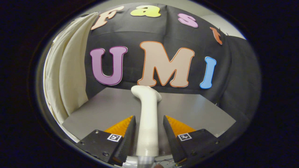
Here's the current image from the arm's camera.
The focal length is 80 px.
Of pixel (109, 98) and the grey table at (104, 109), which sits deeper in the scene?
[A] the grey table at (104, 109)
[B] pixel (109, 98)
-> [B] pixel (109, 98)
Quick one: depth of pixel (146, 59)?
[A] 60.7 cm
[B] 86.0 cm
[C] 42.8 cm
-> [C] 42.8 cm
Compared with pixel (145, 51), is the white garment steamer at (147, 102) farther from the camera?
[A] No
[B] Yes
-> [A] No
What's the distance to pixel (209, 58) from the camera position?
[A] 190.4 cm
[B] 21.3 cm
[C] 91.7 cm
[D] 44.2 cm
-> [D] 44.2 cm
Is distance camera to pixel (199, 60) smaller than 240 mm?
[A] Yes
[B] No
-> [B] No
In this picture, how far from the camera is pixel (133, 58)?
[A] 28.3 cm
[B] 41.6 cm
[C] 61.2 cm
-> [B] 41.6 cm
